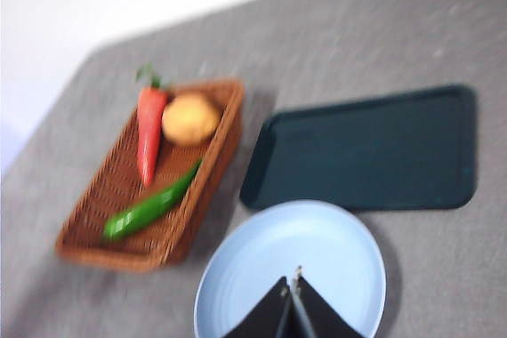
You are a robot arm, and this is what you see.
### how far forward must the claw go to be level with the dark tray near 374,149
It's 335 millimeters.

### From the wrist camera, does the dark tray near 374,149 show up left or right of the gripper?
It's right for the dark tray near 374,149.

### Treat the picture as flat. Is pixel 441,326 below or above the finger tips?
In the picture, pixel 441,326 is below the finger tips.

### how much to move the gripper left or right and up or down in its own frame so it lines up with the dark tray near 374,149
The gripper should go 95 millimeters right and 29 millimeters down.

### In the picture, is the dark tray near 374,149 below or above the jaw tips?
In the picture, the dark tray near 374,149 is above the jaw tips.

